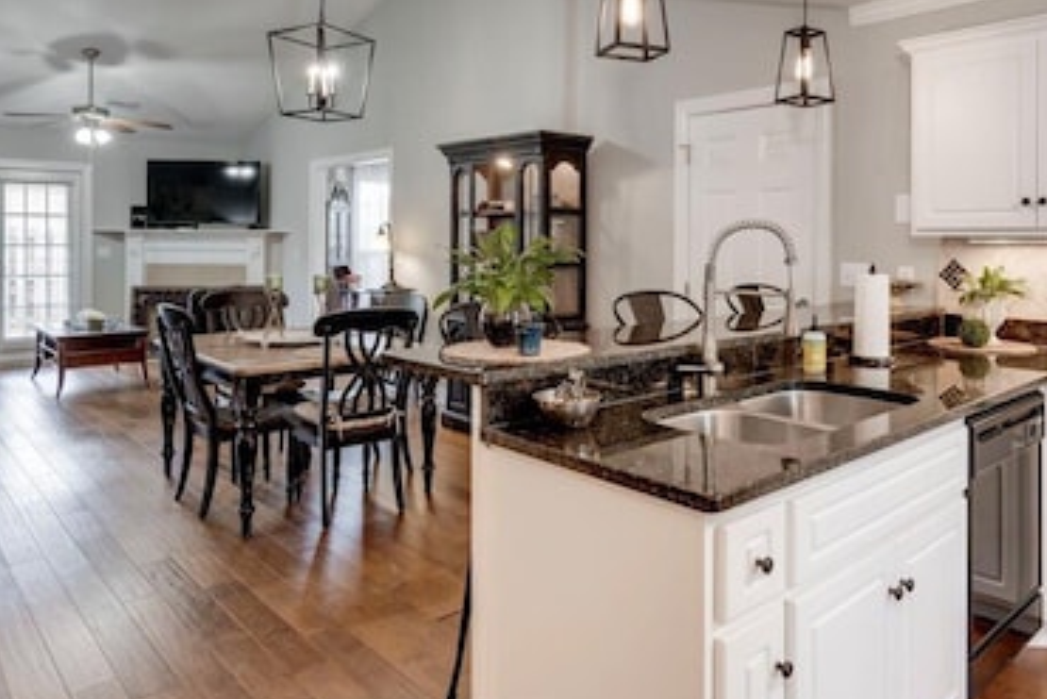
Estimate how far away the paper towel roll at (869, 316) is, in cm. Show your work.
Edge pixels: (872, 268), (872, 365)
Actual size ≈ 33.3 cm
Size in the image = 365 - 268 = 97 px
Focal length ≈ 810 px
Distance = focal length · actual size / size in the image = 810 · 33.3 / 97 = 278.1 cm
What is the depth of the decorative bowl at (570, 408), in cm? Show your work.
Edge pixels: (532, 399), (600, 404)
Actual size ≈ 15.2 cm
Size in the image = √((600 - 532)² + (404 - 399)²) = 68 px
Distance = focal length · actual size / size in the image = 810 · 15.2 / 68 = 181.1 cm
